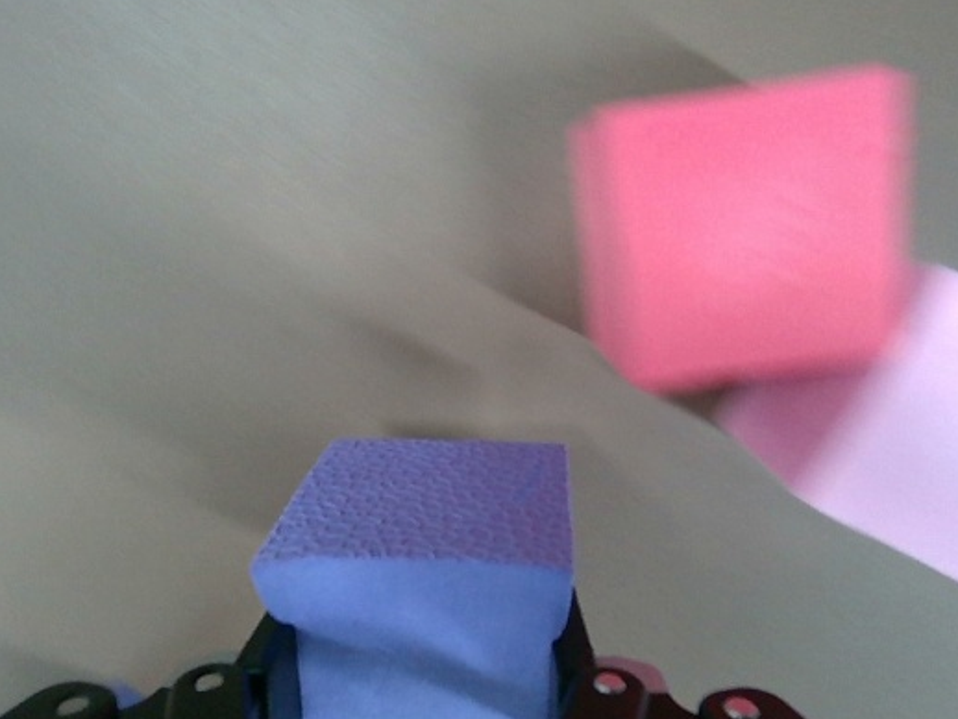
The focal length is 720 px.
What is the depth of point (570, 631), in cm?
13.6
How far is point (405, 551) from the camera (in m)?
0.129
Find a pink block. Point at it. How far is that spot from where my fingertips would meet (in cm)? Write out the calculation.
Where the fingertips would meet: at (426, 646), depth ≈ 16.4 cm
Pink block: at (744, 211), depth ≈ 15.2 cm
Ahead = object depth - fingertip depth = 15.2 - 16.4 = -1.2 cm
Right of the fingertips ≈ 6.8 cm
Down from the fingertips ≈ -9.7 cm
Distance = sqrt(ahead^2 + right^2 + down^2) = sqrt((-1.2)^2 + 6.8^2 + (-9.7)^2) = 11.9 cm
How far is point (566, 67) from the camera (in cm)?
20.1
